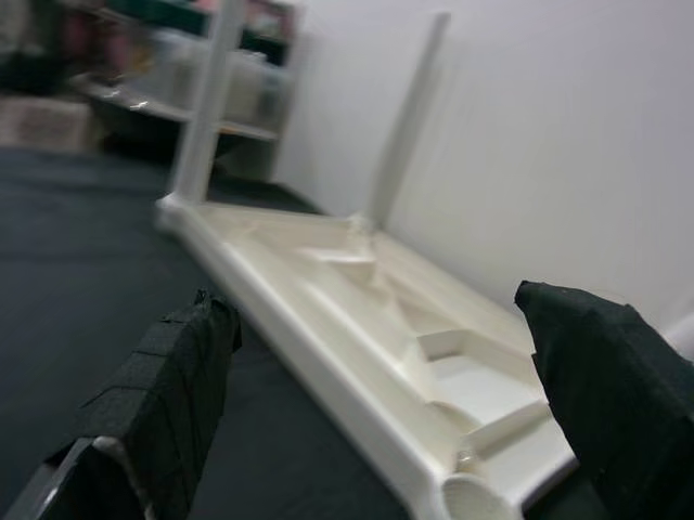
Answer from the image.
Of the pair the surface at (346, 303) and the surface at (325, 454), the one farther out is the surface at (346, 303).
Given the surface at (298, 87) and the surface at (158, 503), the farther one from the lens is the surface at (298, 87).
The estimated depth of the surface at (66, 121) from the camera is 947 mm.
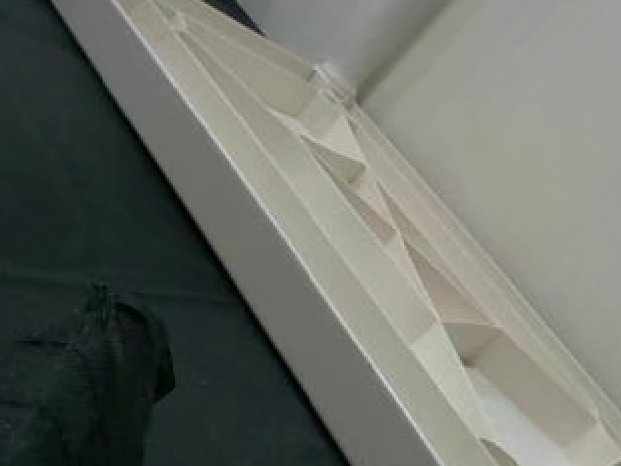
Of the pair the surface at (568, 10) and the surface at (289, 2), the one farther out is the surface at (289, 2).
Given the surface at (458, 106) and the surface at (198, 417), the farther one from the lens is the surface at (458, 106).
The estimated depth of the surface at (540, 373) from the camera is 546 mm.
